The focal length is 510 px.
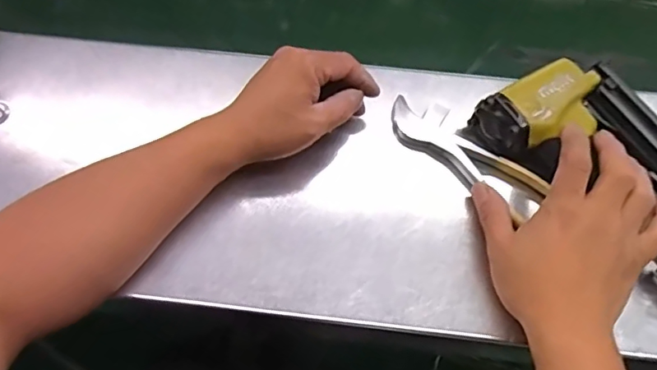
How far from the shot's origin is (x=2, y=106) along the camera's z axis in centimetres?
44.0

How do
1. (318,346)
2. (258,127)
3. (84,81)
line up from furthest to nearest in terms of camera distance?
(318,346) → (84,81) → (258,127)

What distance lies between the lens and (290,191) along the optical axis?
1.475 feet

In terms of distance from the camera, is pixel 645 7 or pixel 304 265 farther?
pixel 645 7

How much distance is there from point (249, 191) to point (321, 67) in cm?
12.1

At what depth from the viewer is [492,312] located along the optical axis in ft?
1.366

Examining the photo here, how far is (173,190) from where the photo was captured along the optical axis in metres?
0.373

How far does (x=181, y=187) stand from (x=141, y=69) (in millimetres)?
159

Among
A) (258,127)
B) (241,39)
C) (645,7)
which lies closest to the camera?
(258,127)

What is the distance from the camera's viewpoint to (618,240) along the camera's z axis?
0.404 m

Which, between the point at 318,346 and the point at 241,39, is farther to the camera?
the point at 318,346

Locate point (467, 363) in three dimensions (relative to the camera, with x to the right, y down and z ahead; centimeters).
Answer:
(27.8, 36.5, 106.4)

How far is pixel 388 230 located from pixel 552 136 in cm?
15.3

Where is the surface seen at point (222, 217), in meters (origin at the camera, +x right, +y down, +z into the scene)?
(-0.091, 0.028, 0.426)

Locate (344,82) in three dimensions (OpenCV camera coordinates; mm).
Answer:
(11, -84, 428)

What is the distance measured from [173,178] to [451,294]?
0.780 feet

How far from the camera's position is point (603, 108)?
484 millimetres

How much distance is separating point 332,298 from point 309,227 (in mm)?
64

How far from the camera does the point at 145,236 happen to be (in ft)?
1.209

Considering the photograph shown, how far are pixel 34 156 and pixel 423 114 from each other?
359mm

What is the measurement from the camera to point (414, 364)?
1.043 meters

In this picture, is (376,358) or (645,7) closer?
(645,7)

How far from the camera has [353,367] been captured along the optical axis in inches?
39.36
